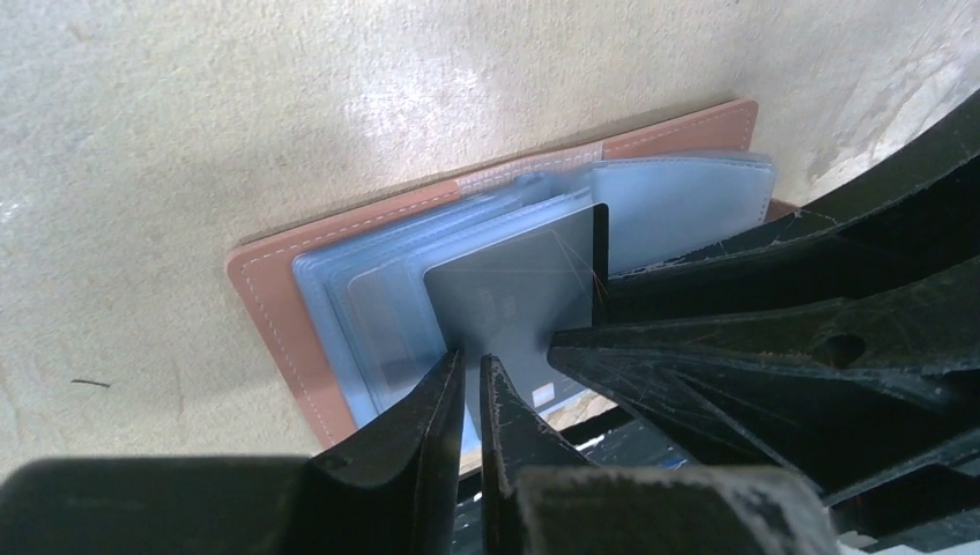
the grey credit card distance (gripper tips) ... 2.6 centimeters
